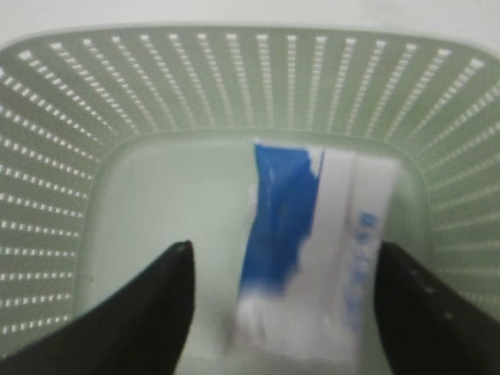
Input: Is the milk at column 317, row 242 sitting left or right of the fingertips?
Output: Right
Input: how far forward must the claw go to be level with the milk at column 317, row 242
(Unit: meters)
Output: Roughly 0.091 m
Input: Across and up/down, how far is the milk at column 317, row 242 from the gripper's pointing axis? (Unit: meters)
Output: Right by 0.019 m, then down by 0.045 m
